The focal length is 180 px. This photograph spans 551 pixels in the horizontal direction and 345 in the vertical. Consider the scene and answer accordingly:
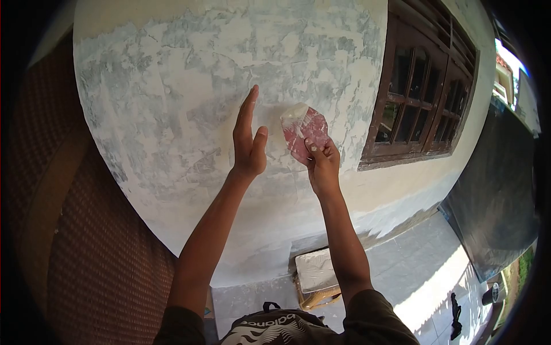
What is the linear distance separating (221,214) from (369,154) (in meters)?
0.64

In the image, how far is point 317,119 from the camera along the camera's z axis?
35.4cm

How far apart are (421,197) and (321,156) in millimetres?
1412

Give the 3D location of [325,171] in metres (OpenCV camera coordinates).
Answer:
(0.097, -0.010, 0.330)

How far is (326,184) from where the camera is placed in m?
0.34

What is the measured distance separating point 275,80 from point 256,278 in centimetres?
144.1

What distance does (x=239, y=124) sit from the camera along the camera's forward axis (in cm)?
28.7

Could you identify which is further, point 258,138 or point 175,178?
point 175,178

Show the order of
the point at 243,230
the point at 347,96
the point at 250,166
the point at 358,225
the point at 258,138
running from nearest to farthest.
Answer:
the point at 258,138 → the point at 250,166 → the point at 347,96 → the point at 243,230 → the point at 358,225

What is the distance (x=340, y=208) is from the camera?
1.113ft

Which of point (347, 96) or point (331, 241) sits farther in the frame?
point (347, 96)

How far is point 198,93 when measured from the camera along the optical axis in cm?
35.5

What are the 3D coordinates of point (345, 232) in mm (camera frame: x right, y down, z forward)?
(148, 118, 339)

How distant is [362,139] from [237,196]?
48.6 cm

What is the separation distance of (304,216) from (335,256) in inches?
17.45

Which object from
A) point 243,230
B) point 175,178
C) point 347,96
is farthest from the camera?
point 243,230

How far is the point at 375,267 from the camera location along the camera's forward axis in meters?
1.40

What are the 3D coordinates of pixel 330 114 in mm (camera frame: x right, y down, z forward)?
(163, -184, 478)

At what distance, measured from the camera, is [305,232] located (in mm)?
921

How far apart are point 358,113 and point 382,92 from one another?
0.494 feet

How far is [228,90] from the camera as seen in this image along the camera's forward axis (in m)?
0.37

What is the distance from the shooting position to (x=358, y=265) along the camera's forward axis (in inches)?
12.73

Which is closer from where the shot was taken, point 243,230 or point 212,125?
point 212,125
